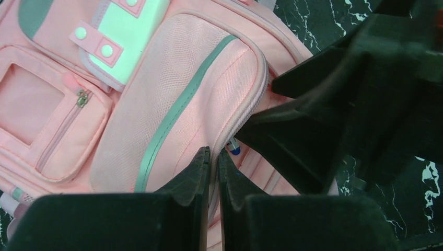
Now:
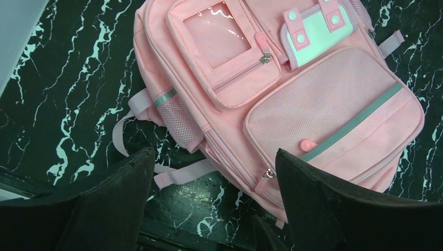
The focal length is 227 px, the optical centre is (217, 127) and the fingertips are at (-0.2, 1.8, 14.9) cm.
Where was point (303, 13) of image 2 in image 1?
[95, 18]
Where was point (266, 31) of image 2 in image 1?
[71, 67]
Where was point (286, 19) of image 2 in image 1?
[76, 42]
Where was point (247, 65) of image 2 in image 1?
[65, 119]
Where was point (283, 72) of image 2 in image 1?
[114, 102]
